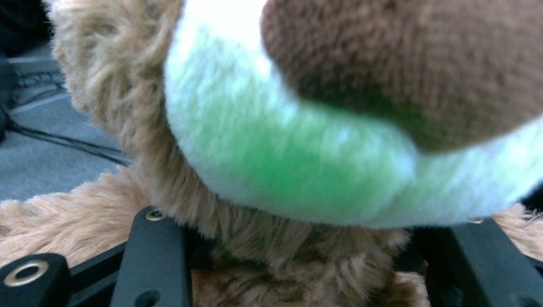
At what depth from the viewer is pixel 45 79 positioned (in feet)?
5.73

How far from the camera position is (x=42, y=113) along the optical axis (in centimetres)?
149.9

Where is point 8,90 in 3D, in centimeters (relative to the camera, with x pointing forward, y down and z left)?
(156.3, -36.1, 149.0)

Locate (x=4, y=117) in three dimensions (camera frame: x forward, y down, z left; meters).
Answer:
(1.415, -0.189, 1.368)

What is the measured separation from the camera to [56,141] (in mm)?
1343

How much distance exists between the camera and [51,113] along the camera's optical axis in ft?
4.95

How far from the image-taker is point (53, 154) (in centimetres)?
127.7

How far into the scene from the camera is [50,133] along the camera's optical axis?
1.38 meters

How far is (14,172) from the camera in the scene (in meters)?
1.17

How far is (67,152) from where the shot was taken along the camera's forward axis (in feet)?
4.25

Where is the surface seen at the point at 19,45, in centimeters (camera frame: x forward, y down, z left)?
(175.5, -69.0, 159.9)

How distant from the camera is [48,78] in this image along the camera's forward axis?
1.76 meters
